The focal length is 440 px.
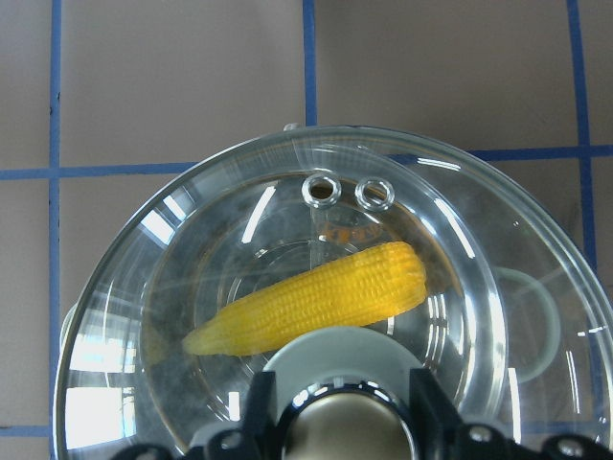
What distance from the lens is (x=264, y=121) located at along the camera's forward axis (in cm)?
40.7

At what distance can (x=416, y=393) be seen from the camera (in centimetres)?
14.4

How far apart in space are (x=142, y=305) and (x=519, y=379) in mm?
214

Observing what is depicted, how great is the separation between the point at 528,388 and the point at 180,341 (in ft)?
0.655

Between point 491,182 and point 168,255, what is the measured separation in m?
0.176

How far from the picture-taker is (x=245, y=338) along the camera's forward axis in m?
0.287

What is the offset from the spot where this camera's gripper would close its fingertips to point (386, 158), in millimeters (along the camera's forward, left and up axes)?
(78, -29, 97)

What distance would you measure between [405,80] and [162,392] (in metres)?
0.321

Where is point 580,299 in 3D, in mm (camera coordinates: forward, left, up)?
(214, -130, -35)

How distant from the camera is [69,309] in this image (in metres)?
0.407

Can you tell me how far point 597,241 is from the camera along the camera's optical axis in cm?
38.5

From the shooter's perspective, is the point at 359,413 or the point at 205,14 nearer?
the point at 359,413

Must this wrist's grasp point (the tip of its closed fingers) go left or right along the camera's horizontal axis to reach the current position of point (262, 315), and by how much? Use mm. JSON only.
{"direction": "left", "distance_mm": 41}

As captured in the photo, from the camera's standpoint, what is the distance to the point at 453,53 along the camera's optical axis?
1.315 ft

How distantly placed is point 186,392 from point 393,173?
17.5 cm

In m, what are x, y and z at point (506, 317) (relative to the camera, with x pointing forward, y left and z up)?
(0.250, -0.109, -0.051)

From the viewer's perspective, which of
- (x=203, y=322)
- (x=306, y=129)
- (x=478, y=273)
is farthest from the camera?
(x=203, y=322)

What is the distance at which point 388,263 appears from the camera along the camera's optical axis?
0.283m

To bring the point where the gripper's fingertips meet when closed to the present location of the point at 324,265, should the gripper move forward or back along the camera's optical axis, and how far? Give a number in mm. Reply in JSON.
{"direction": "forward", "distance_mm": 119}

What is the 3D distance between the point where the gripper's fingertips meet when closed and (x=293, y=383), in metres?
0.018

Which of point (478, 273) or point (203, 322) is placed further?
point (203, 322)

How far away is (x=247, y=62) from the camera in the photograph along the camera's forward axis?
41.1 cm

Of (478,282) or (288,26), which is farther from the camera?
(288,26)

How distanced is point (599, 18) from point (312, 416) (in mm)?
439

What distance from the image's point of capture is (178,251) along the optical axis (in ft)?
0.817

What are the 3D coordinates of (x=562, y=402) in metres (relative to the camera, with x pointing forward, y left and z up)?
(0.228, -0.130, -0.091)

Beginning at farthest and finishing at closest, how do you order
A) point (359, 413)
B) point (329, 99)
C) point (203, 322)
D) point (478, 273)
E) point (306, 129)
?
point (329, 99) → point (203, 322) → point (478, 273) → point (306, 129) → point (359, 413)
